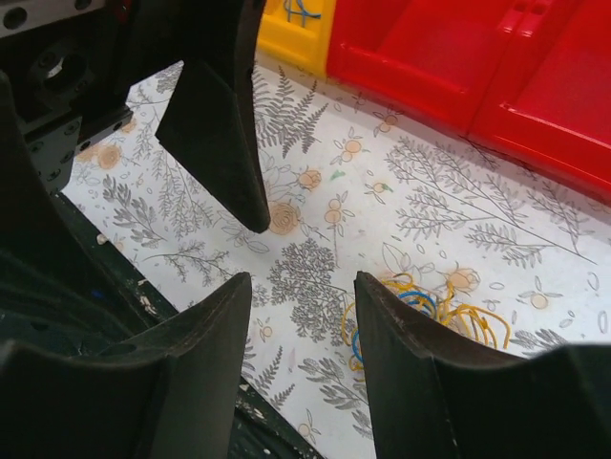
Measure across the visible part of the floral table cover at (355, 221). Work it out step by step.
Physical size ≈ 24.2 cm
Edges: (273, 404), (403, 116)
Apparent size = √((403 − 273)² + (404 − 116)²) = 316 px
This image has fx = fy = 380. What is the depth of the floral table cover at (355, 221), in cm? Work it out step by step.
Depth = focal length × physical size ÷ apparent size = 380 × 24.2 ÷ 316 = 29.1 cm
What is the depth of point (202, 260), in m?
0.32
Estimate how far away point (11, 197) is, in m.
0.09
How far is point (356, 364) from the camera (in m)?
0.26
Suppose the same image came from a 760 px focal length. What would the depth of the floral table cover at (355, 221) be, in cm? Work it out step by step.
Depth = focal length × physical size ÷ apparent size = 760 × 24.2 ÷ 316 = 58.2 cm
